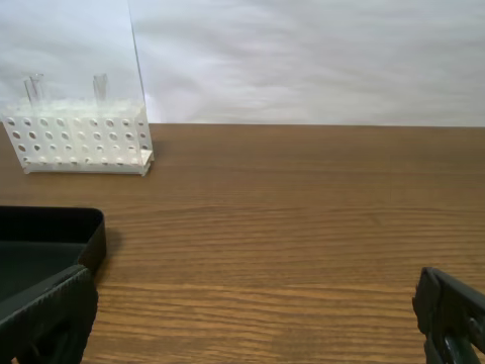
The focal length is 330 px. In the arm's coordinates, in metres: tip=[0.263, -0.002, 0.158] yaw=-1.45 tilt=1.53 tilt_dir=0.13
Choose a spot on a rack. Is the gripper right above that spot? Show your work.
Rack: pixel (79, 141)
Going straight down, the gripper lands: below the picture
Error right in the picture ~ -0.245 m
Error up in the picture ~ 0.340 m
Picture right, in the arm's axes = (cos(yaw), sin(yaw)) = (cos(-1.45), sin(-1.45)) = (0.121, -0.993)
Picture up, in the arm's axes = (-sin(yaw), cos(yaw)) = (0.993, 0.121)
Move = error right * picture right + error up * picture up = -0.245 * (0.121, -0.993) + 0.340 * (0.993, 0.121) = (0.308, 0.284) m
Target = tip + move = (0.263, -0.002) + (0.308, 0.284) = (0.571, 0.282) m
Distance to move = sqrt(0.308**2 + 0.284**2) = 0.419 m
Lined up (within 0.02 m)? 0.419 >= 0.02, so no
